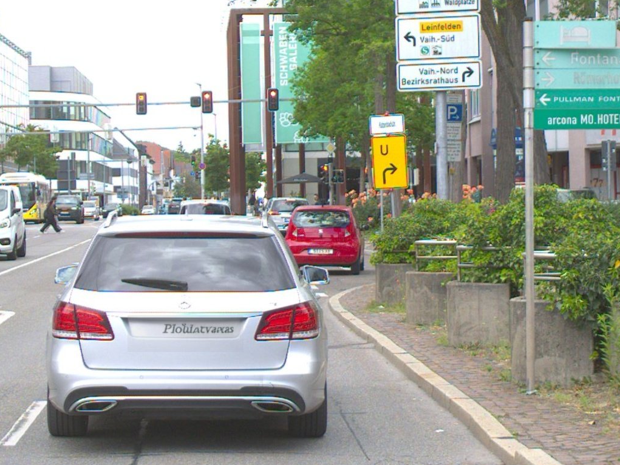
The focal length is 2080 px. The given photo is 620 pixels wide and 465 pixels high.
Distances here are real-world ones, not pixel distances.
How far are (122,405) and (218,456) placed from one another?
781mm

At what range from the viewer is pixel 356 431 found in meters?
14.3

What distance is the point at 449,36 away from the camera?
36552mm

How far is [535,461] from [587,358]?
412 cm

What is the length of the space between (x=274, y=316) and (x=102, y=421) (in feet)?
3.96

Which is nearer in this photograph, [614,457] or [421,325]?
[614,457]

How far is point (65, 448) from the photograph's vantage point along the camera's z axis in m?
13.2

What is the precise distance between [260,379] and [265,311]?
407 millimetres

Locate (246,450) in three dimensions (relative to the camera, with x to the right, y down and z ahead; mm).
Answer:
(-393, 1338, 12856)

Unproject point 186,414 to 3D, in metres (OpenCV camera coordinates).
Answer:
(-0.74, 1.09, 12.49)

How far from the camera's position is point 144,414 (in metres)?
12.5

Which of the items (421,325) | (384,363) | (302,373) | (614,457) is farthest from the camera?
(421,325)

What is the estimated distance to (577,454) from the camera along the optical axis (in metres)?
12.6

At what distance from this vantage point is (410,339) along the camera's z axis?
22.2 metres

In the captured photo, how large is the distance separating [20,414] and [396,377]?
14.8 feet

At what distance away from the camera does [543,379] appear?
16.2 metres

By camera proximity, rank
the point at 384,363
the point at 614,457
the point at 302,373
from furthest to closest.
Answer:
the point at 384,363 → the point at 302,373 → the point at 614,457

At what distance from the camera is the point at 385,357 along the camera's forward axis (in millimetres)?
20590

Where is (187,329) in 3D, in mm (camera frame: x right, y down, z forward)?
(-735, 580, 12479)

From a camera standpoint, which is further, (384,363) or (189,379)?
(384,363)

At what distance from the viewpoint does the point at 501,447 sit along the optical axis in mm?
13421

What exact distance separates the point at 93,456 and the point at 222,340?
1220 millimetres
